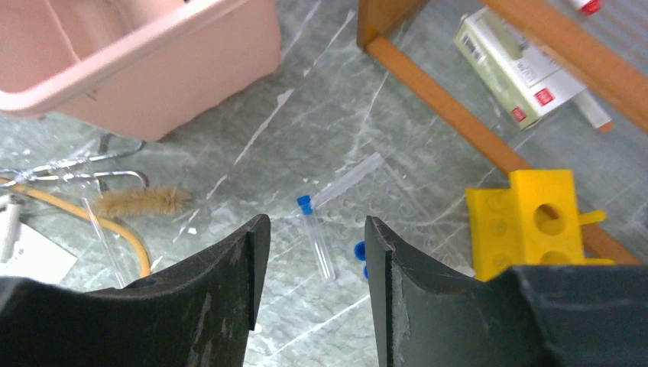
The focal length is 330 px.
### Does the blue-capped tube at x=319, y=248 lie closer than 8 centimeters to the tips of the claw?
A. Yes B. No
B

